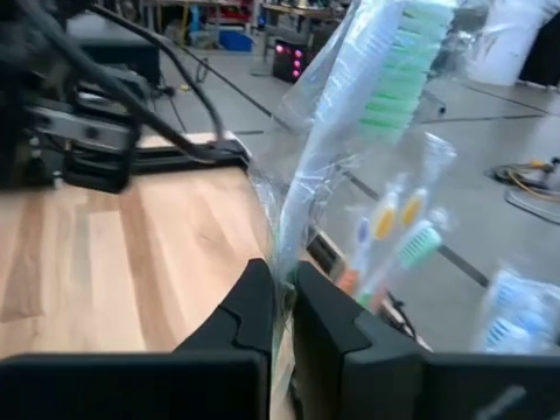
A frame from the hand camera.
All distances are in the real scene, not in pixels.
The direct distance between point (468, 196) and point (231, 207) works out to 2538 mm.
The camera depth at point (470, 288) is 1871 mm.
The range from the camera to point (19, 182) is 555 mm.
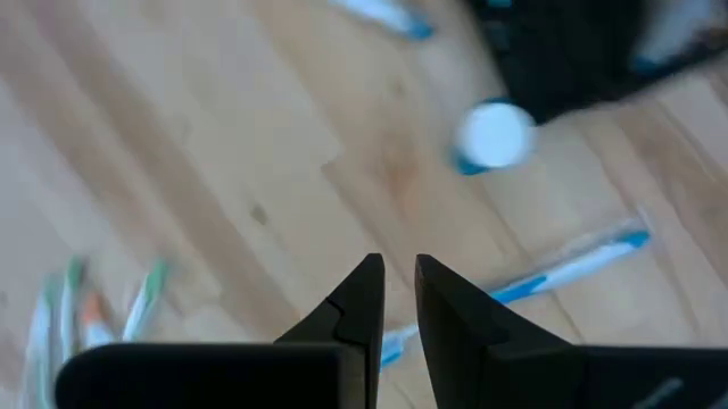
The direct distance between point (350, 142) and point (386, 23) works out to 70 mm.
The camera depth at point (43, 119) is 259 mm.
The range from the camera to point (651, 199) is 204 mm.
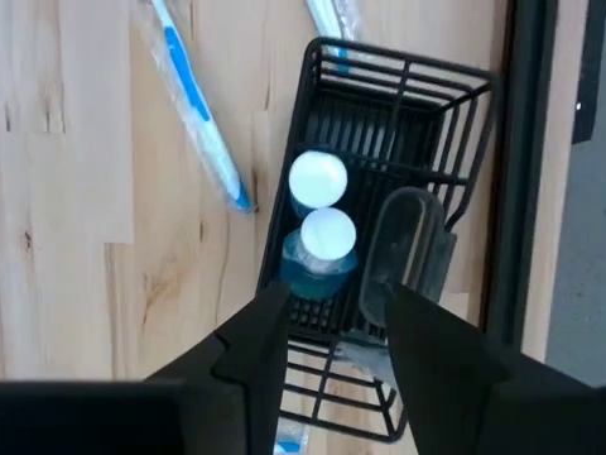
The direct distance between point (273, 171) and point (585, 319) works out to 1221 mm.
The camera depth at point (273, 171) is 259 mm.
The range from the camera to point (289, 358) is 276 mm.
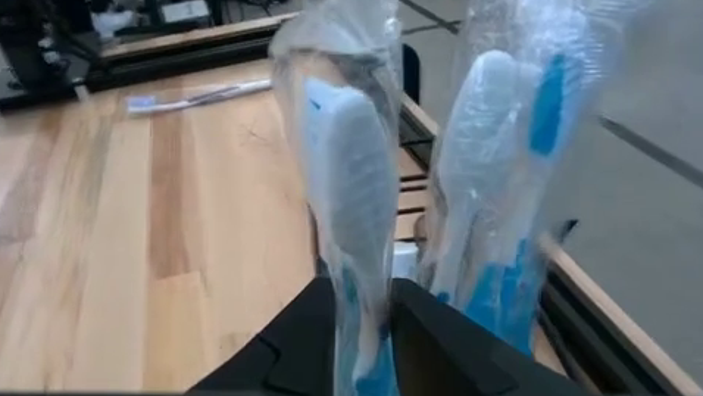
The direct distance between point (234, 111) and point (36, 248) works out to 243 mm.
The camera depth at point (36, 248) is 353 mm.
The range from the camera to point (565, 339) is 265 mm.
